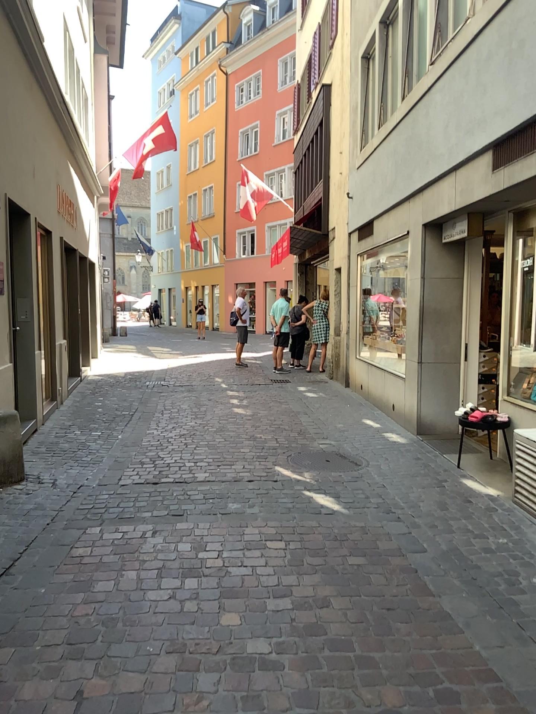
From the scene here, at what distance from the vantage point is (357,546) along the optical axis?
3.44 meters

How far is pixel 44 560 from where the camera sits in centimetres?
321

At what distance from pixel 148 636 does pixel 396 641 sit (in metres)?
1.03

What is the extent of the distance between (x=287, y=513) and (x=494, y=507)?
57.2 inches

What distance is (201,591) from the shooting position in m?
2.85

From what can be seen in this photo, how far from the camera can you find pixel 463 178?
15.9ft

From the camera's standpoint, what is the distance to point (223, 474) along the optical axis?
482 centimetres

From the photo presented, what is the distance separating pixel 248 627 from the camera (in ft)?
8.31

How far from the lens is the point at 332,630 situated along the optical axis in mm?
2525

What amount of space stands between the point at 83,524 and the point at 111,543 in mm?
413

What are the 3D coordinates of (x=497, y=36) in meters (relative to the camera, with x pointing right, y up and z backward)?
(1.57, 2.20, -4.11)

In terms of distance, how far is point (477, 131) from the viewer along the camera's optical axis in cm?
440

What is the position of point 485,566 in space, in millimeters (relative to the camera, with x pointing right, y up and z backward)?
(1162, -1135, -3195)

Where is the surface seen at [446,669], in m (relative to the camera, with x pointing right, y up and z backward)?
(0.68, -1.20, -2.28)

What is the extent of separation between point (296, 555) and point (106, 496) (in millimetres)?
1625

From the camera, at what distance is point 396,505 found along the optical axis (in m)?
4.20
